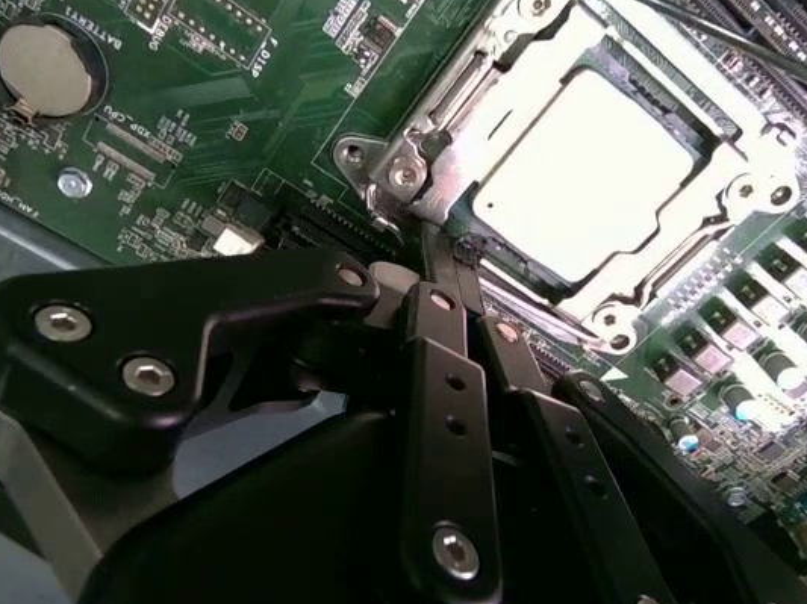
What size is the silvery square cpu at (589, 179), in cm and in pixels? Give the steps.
Physical span ≈ 4.2 cm
Edge pixels: (529, 255), (645, 112)
Apparent span = √((645 − 529)² + (255 − 112)²) = 184 px
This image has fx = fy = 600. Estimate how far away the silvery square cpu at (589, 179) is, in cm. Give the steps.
Distance from the camera = focal length × physical span ÷ apparent span = 600 × 4.2 ÷ 184 = 13.7 cm
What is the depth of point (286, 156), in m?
0.146
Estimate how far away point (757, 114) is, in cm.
14.0
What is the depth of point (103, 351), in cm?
7.1
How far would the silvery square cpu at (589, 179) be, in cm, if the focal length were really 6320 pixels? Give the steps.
Distance from the camera = focal length × physical span ÷ apparent span = 6320 × 4.2 ÷ 184 = 144.3 cm
